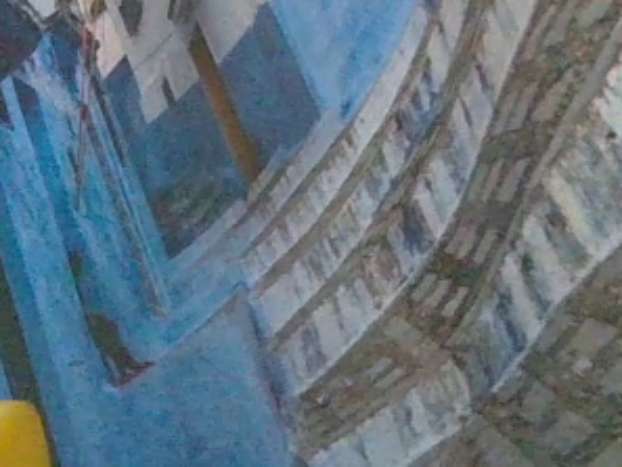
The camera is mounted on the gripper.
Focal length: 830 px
Give me the range from the camera to the point at column 80, row 21. (in millimeters) Format: JSON
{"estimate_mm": 245}

Distance of the point at column 200, row 168 relative to the point at column 59, row 70? (in millimeters) Format: JSON
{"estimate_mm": 64}

What distance is there between the point at column 80, row 21 and the point at column 164, row 5? (in millimeters) Format: JSON
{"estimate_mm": 34}

What's the camera's distance to the point at column 74, row 15? (in millimeters) Format: JSON
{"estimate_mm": 246}

Quick check: how far is the point at column 74, row 15 from the point at column 114, row 459? (in millimeters) Format: JSON
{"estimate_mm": 127}

what is distance of the point at column 59, row 70 to the camera
(in millimeters) Format: JSON
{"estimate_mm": 249}

Looking at this photo, what's the depth of the point at column 114, row 459? (in millimeters) Format: JSON
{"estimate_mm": 234}

Compute the depth of the point at column 164, row 5 in camera coordinates. (in millimeters) Format: JSON
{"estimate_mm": 225}

